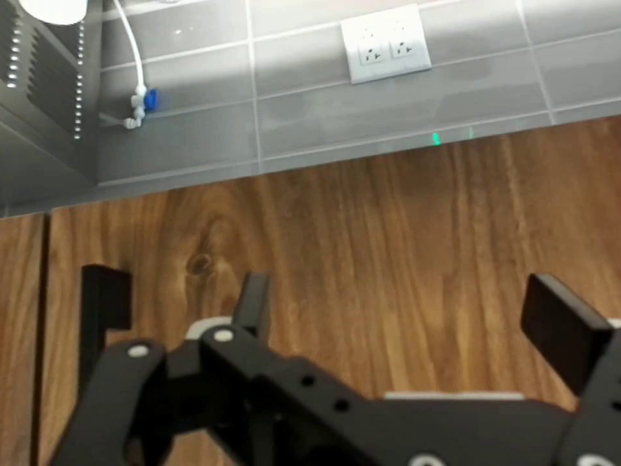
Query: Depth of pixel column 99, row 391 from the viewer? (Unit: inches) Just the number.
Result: 3.7
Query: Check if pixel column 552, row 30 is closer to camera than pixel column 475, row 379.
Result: nope
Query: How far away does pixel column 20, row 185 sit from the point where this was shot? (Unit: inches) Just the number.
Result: 24.1
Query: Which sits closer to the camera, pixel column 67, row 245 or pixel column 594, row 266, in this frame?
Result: pixel column 594, row 266
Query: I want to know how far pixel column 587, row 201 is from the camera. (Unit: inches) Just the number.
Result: 10.1
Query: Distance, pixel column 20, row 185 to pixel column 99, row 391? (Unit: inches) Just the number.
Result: 24.6
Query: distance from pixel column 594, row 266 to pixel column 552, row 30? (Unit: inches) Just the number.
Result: 22.8
